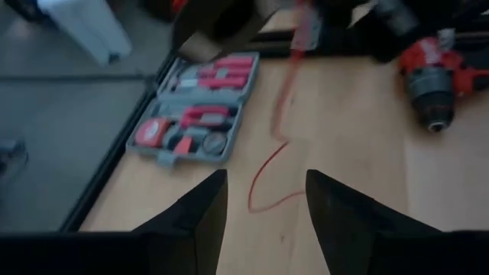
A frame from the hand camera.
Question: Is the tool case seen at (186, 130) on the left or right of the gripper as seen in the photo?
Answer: Left.

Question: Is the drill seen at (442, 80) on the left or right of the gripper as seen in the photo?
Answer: Right.

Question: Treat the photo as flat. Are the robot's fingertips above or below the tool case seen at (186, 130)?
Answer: In the photo, the robot's fingertips are below the tool case seen at (186, 130).

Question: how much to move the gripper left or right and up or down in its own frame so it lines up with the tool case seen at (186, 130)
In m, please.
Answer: It's 0.119m to the left and 0.081m down.

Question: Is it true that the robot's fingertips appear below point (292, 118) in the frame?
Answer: Yes.

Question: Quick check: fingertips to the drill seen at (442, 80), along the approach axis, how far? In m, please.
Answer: 0.241m ahead.

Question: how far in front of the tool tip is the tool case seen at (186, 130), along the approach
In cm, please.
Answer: Looks like 32.8cm.

